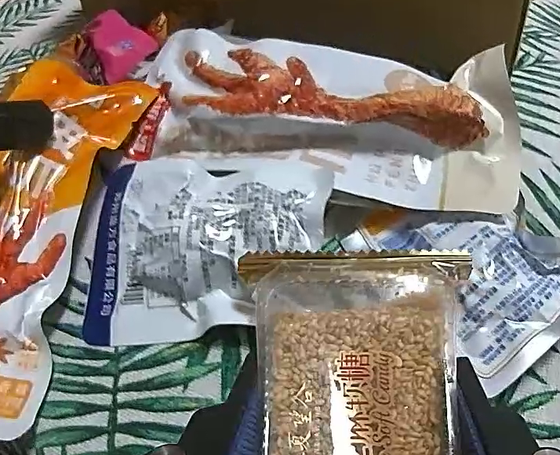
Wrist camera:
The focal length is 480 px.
What's the depth to the surface at [230, 355], in m? Number only.
0.143
How long would a straight line from the surface at [230, 355] to the surface at [234, 420] be, in m? Number only.
0.053
Depth order question: does the surface at [110, 170] come after the surface at [438, 192] going away from the camera? Reply YES or NO.
YES
Tell me the distance from the viewpoint to the surface at [200, 263]. (Unit: m) Number only.
0.146
Is the surface at [74, 454] in front of the surface at [234, 420], as seen from the camera? Reply YES or NO.
NO
Where along the depth axis is the surface at [85, 453], counting from the camera, in m? Number only.
0.124
Find the distance between the surface at [85, 453] and the surface at [200, 263]. (Unit: m) Number only.
0.069
Tell me how far it is between the surface at [110, 170] and the surface at [438, 192]. (Unit: m) Number only.
0.123
